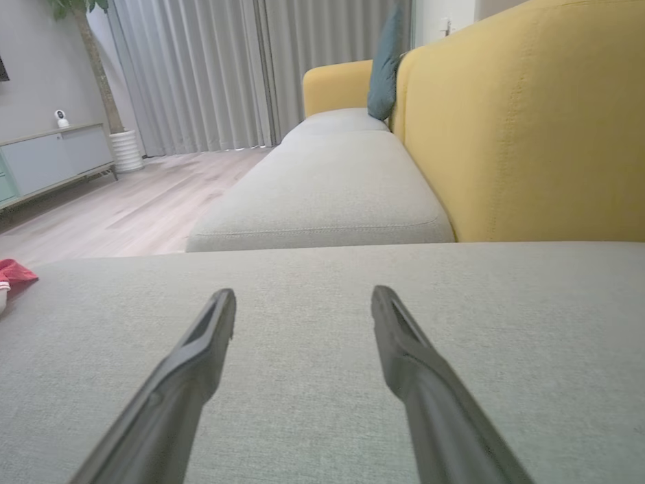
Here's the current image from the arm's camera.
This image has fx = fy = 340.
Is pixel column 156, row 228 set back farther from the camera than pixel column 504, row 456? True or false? True.
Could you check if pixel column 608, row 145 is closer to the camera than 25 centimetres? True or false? False.
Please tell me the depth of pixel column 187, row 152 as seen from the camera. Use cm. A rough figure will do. Roughly 395 centimetres from the viewpoint.
